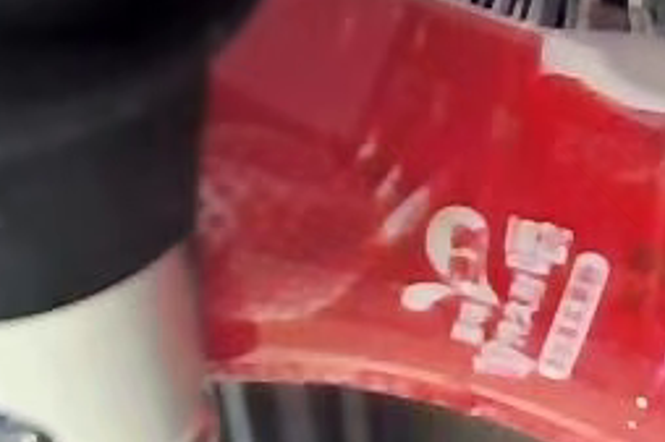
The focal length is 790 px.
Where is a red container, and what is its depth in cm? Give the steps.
Pixel: (606, 244)
Edges: (475, 415), (586, 33)
Span in pixels = √((586 − 475)² + (415 − 33)²) = 398 px
Actual span ≈ 4.9 cm
Depth = focal length × actual span ÷ span in pixels = 790 × 4.9 ÷ 398 = 9.7 cm
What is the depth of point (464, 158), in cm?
9.2
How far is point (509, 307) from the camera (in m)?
0.092
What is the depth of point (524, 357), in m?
0.093
